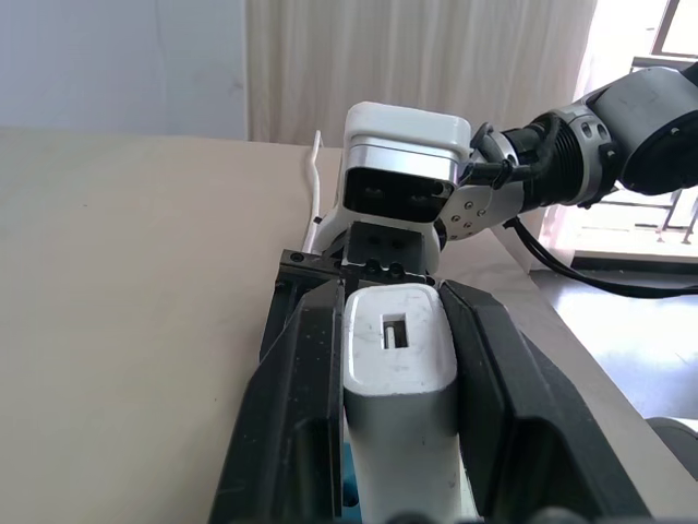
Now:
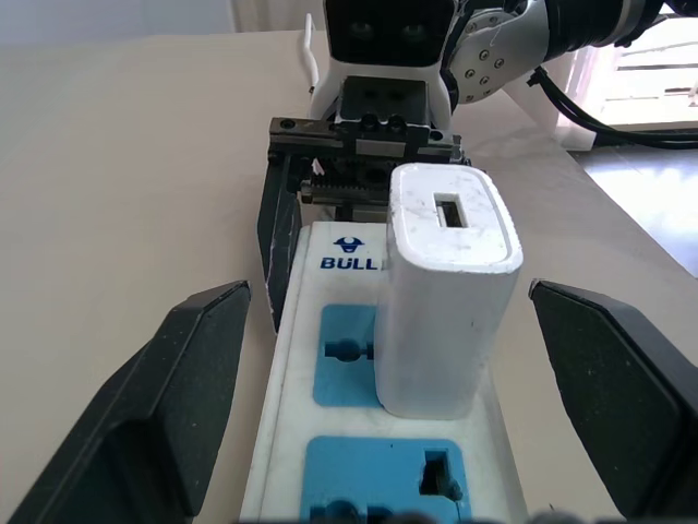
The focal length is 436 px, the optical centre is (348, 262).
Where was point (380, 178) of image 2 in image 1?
hidden
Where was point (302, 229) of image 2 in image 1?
hidden
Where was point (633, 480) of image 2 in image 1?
on the gripper
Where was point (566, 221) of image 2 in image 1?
hidden
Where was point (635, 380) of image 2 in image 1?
on the gripper
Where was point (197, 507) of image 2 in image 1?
on the gripper
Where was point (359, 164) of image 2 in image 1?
hidden
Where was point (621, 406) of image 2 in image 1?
on the gripper
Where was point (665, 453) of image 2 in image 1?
on the gripper
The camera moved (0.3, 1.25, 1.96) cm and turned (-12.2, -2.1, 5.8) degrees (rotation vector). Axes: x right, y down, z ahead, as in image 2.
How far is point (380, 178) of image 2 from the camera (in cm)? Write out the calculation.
Match in image 1: hidden, so can't triangulate
Depth by eye: about 18.2 cm
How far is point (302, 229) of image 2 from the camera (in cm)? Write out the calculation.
Match in image 1: hidden, so can't triangulate
Depth by eye: about 15.7 cm
